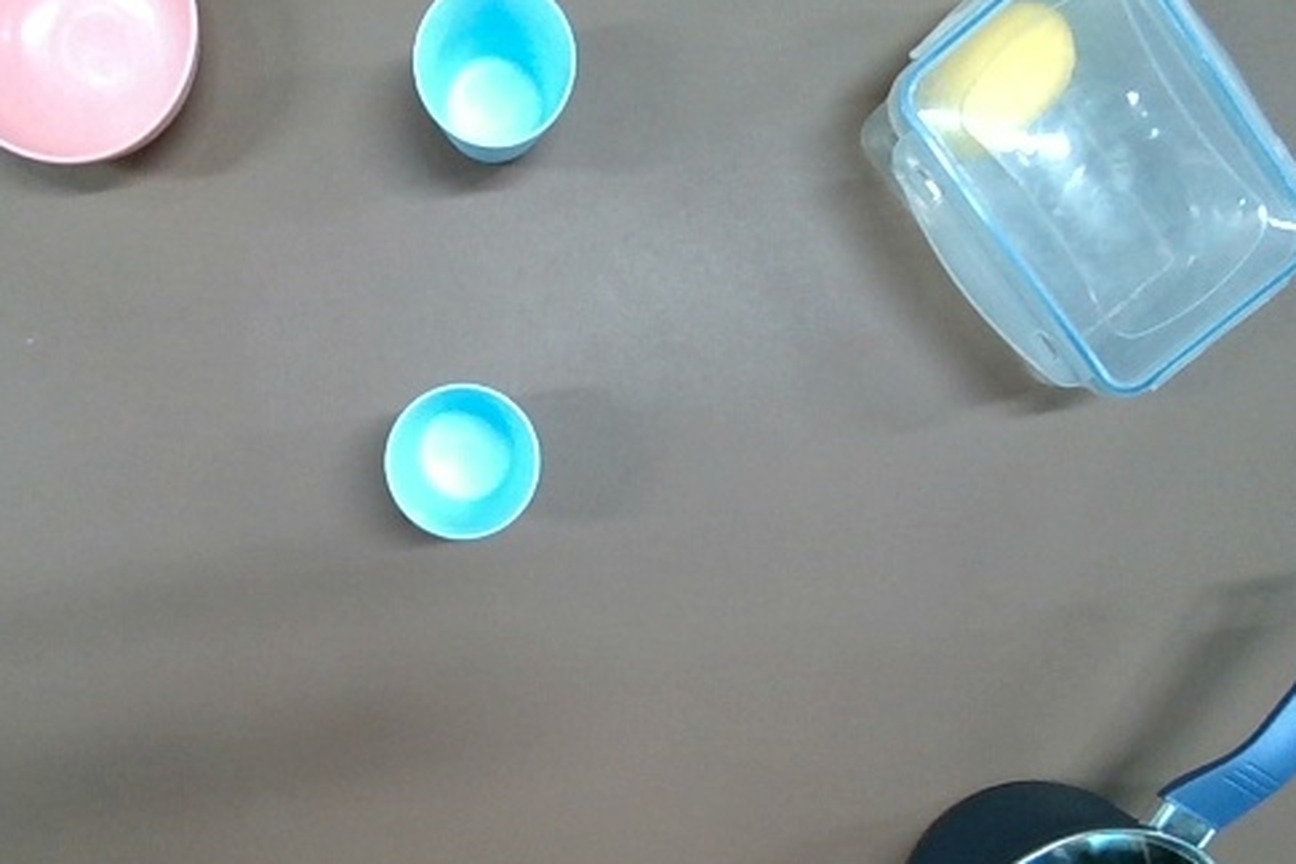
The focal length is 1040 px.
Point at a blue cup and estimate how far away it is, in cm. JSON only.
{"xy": [494, 46], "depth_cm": 53.8}
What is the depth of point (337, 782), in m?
0.624
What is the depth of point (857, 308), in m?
0.578
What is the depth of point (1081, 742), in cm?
62.4
